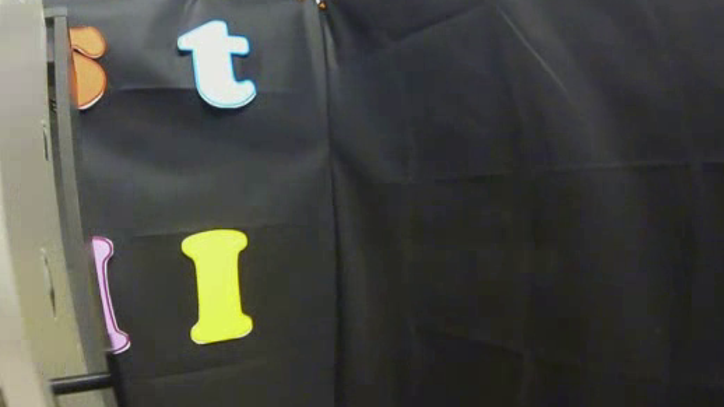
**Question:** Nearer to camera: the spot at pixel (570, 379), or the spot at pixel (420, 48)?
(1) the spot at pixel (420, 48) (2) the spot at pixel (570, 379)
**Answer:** 2

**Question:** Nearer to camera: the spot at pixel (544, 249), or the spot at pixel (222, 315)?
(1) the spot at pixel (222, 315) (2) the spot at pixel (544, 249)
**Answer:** 2

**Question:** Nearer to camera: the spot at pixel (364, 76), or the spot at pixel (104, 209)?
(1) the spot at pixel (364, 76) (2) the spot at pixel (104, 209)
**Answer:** 2

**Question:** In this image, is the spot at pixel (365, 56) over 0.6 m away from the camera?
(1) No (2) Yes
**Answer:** 2

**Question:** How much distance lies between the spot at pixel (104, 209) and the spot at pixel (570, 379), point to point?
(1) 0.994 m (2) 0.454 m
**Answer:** 1

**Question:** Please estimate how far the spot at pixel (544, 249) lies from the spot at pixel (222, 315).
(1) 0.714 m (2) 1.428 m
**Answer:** 1

